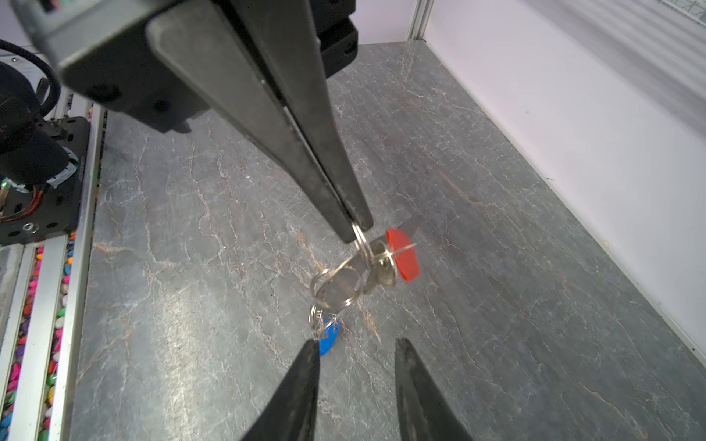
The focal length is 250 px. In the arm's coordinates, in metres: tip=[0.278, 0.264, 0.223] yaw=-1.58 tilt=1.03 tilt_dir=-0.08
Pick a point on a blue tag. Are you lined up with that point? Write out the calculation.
Blue tag: pixel (327, 342)
Spot straight below the gripper: (329, 369)
Error right in the picture ~ -0.003 m
Error up in the picture ~ 0.025 m
Picture right, in the arm's axes = (cos(yaw), sin(yaw)) = (cos(-1.58), sin(-1.58)) = (-0.009, -1.000)
Picture up, in the arm's axes = (-sin(yaw), cos(yaw)) = (1.000, -0.009)
Move = error right * picture right + error up * picture up = -0.003 * (-0.009, -1.000) + 0.025 * (1.000, -0.009) = (0.025, 0.003) m
Goal = tip + move = (0.278, 0.264) + (0.025, 0.003) = (0.303, 0.267) m
Distance to move = sqrt(0.025**2 + 0.003**2) = 0.025 m
Lined up (within 0.02 m)? 0.025 >= 0.02, so no
